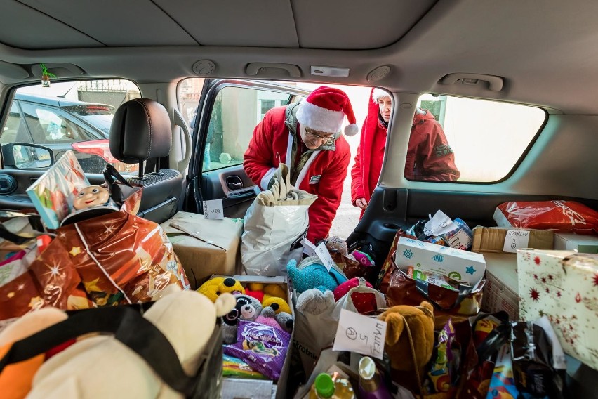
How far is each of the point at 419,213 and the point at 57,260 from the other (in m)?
2.05

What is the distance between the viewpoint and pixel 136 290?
3.82 feet

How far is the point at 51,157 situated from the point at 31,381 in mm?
2682

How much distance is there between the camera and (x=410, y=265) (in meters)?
1.47

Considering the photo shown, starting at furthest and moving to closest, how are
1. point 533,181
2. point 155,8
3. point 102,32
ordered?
point 533,181, point 102,32, point 155,8

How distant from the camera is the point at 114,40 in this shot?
1831 millimetres

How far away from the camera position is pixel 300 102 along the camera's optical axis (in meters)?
2.27

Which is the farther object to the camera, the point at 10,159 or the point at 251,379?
the point at 10,159

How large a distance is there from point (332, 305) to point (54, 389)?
1029 mm

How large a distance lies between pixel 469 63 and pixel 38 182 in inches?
77.3

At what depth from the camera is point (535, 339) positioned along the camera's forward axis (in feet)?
3.00

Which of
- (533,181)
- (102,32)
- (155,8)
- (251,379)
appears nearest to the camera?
(251,379)

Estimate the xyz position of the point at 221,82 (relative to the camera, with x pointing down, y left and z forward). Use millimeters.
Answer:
(-935, 621, 2619)

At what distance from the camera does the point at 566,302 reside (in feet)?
2.87

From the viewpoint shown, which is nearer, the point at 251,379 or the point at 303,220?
the point at 251,379

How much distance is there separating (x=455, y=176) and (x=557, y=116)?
74 centimetres

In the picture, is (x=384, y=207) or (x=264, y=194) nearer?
(x=264, y=194)

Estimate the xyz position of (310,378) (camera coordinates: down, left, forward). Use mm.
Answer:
(571, -37, 1046)

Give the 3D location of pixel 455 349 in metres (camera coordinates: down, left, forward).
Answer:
(0.51, -0.53, 1.12)

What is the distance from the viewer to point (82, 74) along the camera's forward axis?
7.30 ft

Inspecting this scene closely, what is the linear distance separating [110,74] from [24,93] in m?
0.89

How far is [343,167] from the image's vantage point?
243 cm

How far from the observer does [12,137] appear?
2551 millimetres
